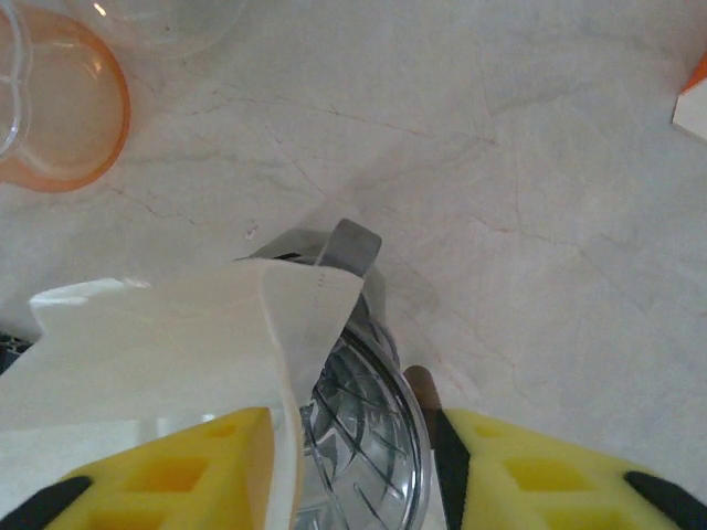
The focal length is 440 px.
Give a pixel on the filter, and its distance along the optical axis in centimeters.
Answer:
(166, 342), 9.7 centimeters

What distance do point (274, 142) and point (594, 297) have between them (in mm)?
224

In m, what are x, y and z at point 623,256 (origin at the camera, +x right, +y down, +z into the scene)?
(0.172, -0.006, 0.269)

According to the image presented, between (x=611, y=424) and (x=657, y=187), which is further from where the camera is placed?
(x=611, y=424)

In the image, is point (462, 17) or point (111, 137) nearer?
point (462, 17)

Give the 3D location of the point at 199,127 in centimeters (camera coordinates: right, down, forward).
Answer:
(-9.3, -8.7, 27.0)

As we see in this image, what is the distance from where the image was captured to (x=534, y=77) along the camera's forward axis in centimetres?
25.5

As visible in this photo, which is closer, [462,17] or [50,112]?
[462,17]

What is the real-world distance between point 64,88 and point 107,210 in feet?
0.258

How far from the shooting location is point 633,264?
269 millimetres

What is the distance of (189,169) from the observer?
0.900ft

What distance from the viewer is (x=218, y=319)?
3.72 inches

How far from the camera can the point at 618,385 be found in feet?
0.924

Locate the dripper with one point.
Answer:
(370, 431)

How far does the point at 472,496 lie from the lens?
0.222 feet

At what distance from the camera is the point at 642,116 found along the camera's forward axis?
0.255m

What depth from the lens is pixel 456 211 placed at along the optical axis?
27.0cm

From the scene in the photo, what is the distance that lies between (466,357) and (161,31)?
11.01 inches

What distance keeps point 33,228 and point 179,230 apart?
10.0 centimetres
